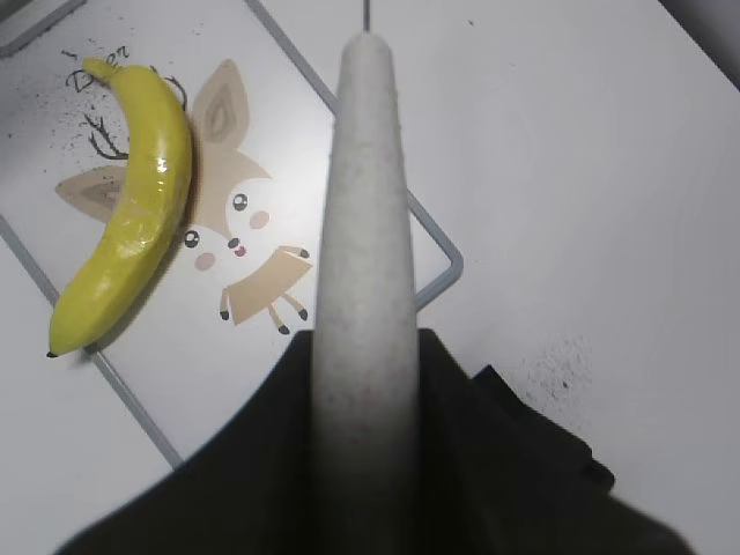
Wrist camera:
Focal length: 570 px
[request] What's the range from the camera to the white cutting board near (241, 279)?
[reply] About 360 mm.
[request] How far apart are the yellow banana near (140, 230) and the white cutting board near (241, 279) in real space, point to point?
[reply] It's about 66 mm.
